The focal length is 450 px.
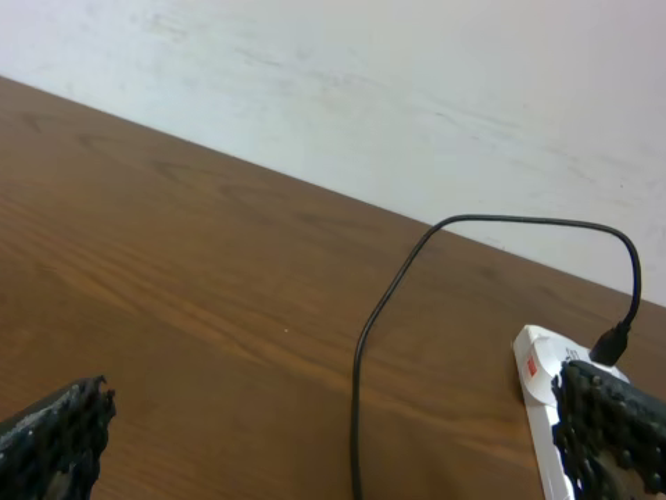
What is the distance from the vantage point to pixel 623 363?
0.458m

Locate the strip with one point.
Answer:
[544, 382]

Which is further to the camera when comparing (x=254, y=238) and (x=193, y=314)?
(x=254, y=238)

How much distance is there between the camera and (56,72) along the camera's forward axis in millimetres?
649

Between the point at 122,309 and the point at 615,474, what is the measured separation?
0.329 meters

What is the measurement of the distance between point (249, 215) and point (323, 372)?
0.232 meters

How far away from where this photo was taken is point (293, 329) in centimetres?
37.0

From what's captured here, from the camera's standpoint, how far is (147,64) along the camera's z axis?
61.3 cm

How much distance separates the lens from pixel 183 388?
292 millimetres

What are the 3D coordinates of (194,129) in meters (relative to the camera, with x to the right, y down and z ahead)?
(-0.199, -0.172, 0.639)

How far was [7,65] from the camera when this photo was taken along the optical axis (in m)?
0.662

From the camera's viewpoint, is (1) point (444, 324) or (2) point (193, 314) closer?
(2) point (193, 314)

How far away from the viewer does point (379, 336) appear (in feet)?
1.282

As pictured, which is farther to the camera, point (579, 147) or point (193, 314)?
point (579, 147)

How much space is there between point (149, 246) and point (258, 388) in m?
0.184

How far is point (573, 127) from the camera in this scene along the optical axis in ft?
1.755

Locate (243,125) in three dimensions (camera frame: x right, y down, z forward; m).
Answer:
(-0.125, -0.172, 0.621)

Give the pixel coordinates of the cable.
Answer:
[360, 350]

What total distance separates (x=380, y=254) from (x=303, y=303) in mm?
145
